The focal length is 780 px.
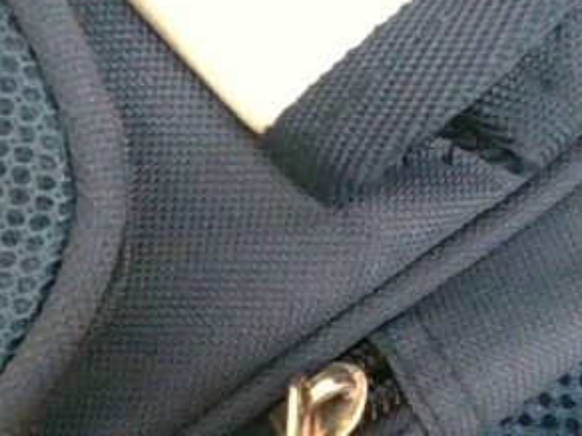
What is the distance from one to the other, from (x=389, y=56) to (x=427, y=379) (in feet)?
0.132

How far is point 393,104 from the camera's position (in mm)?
77

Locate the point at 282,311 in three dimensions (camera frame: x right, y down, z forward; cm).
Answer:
(-0.1, 1.1, 9.1)

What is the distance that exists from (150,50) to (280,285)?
30 millimetres

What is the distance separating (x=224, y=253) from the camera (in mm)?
89

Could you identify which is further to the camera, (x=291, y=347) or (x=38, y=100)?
(x=291, y=347)

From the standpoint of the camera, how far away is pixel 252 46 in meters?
0.081

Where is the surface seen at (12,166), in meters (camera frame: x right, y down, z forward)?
(-0.026, -0.005, 0.071)

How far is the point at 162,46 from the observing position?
0.280 ft

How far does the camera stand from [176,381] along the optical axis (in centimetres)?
9.0

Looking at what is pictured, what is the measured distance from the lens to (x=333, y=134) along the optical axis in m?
0.079

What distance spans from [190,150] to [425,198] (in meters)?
0.028

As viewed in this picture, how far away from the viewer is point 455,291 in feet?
0.322

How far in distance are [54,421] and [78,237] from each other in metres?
0.028

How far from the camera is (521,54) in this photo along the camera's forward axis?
0.077 metres

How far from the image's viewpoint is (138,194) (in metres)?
0.087

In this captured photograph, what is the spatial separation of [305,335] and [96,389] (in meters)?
0.025

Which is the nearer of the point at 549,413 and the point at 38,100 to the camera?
the point at 38,100

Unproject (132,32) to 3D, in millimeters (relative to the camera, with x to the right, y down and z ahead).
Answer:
(-17, -20, 85)

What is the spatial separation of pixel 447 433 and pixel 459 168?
0.032 m

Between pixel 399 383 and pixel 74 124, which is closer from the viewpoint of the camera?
pixel 74 124
